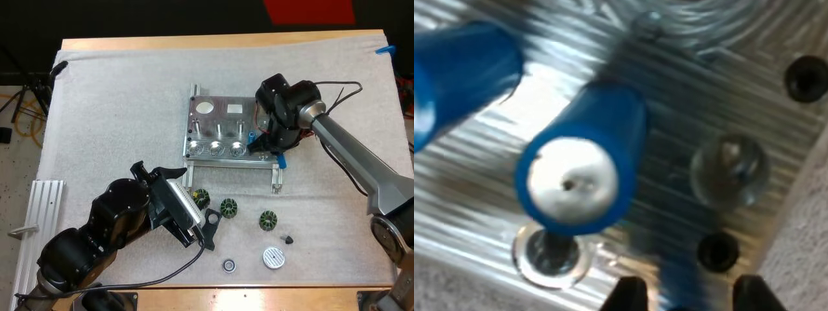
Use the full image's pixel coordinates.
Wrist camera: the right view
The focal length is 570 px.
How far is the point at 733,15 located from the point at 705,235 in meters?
0.053

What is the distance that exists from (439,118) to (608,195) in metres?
0.028

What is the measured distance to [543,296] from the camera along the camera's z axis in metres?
0.145

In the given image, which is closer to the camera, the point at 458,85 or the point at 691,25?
the point at 458,85

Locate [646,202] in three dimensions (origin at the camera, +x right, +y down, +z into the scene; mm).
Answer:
(6, 11, 136)

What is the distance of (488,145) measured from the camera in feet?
0.444

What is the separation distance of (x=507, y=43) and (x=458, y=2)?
1.5 cm

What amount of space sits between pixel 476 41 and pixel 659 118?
4.3cm

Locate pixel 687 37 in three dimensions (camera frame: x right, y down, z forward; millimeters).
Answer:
(15, -26, 124)

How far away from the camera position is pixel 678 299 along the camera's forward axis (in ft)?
0.467

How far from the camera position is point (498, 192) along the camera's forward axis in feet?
0.454

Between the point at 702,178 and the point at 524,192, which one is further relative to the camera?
the point at 702,178

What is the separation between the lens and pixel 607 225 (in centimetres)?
8.8

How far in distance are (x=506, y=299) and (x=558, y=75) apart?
0.113 m

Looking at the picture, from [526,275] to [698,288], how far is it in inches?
1.70

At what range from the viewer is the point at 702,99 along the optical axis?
12.8 cm

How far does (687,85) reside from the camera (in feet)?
0.418

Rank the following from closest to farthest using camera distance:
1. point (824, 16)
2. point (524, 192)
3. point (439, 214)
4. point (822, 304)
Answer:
point (524, 192)
point (824, 16)
point (439, 214)
point (822, 304)

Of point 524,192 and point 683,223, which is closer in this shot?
point 524,192

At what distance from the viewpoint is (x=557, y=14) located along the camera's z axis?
12.5 centimetres

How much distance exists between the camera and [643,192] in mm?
135

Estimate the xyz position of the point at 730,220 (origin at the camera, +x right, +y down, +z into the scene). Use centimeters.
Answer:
(2.7, 1.6, 13.6)

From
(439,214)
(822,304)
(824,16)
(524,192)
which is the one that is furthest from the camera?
(822,304)
